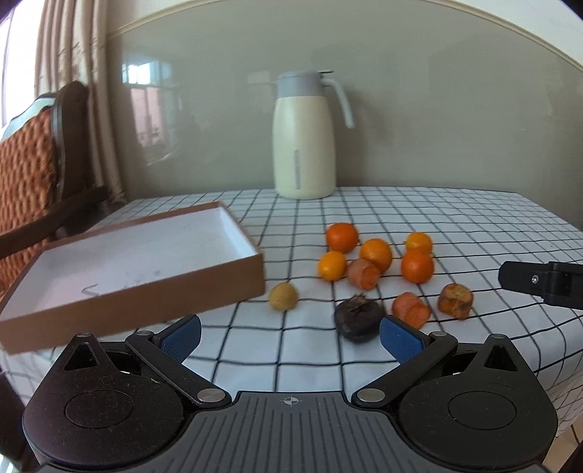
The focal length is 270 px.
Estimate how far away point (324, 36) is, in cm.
50.3
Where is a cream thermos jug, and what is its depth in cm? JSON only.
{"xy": [304, 150], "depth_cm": 50.2}
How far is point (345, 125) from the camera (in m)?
0.60
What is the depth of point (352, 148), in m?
0.62
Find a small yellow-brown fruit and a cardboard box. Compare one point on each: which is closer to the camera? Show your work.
Small yellow-brown fruit: at (282, 298), depth ≈ 23.8 cm
Cardboard box: at (144, 271), depth ≈ 31.5 cm
Depths: 23.8 < 31.5
Answer: small yellow-brown fruit
